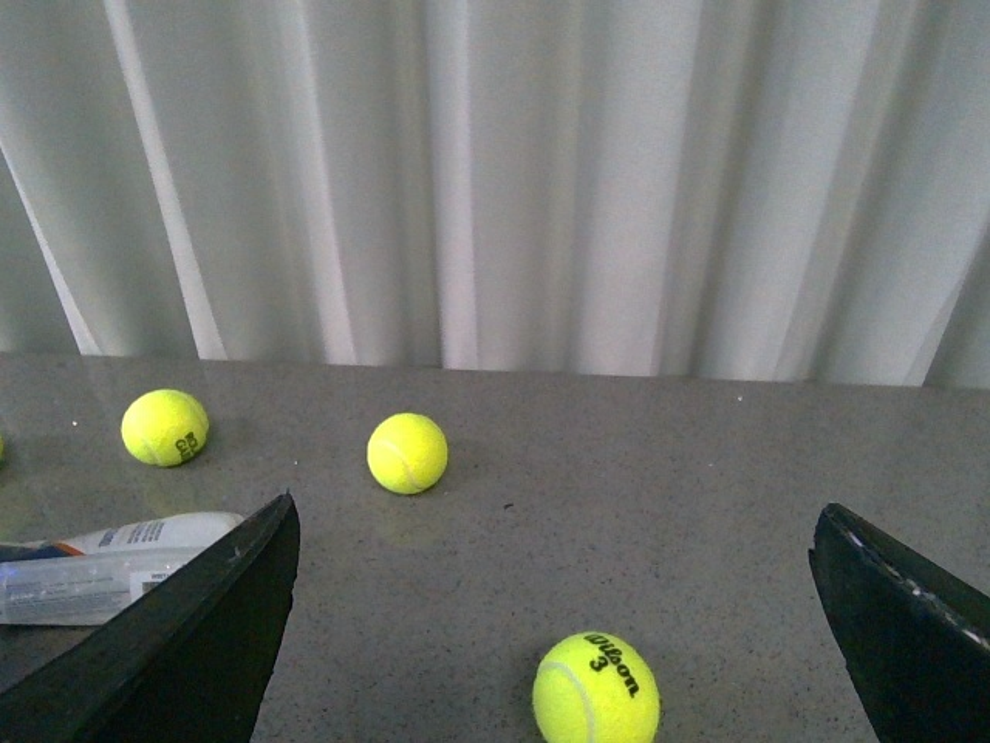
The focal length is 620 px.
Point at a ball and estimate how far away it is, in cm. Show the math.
Location: (596, 692)
Opposite edges: (534, 687), (656, 687)
Apparent size = 656 - 534 = 122 px
True size ~ 6.4 cm
Distance = focal length * true size / apparent size = 620 * 6.4 / 122 = 32.5 cm
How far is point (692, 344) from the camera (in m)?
0.728
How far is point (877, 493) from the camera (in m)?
0.532
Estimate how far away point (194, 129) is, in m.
0.578
